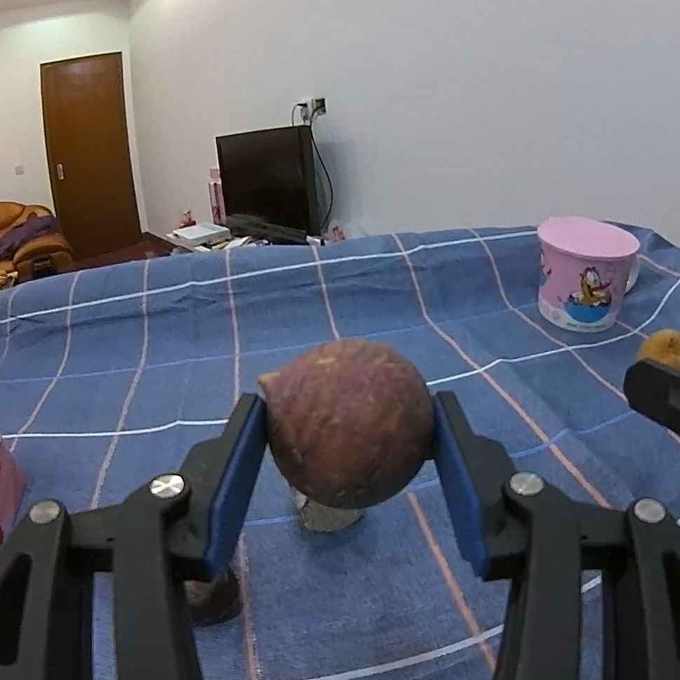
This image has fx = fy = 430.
A shout from the camera bounces off each object. Which of the pink cup @ (587, 256) or the round purple-brown fruit @ (349, 408) sends its echo back slower? the pink cup
If something struck the small brown fruit @ (669, 348) on its left as seen in the photo, would the small brown fruit @ (669, 348) move toward the edge or the middle of the frame? the edge
From the viewpoint of someone facing the lens, which side is the round purple-brown fruit @ (349, 408) on when compared to the pink cup @ (587, 256), right or left? right
Horizontally in the camera view, the space between the round purple-brown fruit @ (349, 408) and the pink cup @ (587, 256) lies on which side of the pink cup @ (587, 256), right or left? left
With y pointing up, when moving the mouse from the pink cup @ (587, 256) to the round purple-brown fruit @ (349, 408), is the vertical offset positive or negative? negative
If a robot cleared objects in order of distance from the camera, farthest first, would the pink cup @ (587, 256) be cleared before the round purple-brown fruit @ (349, 408)? yes
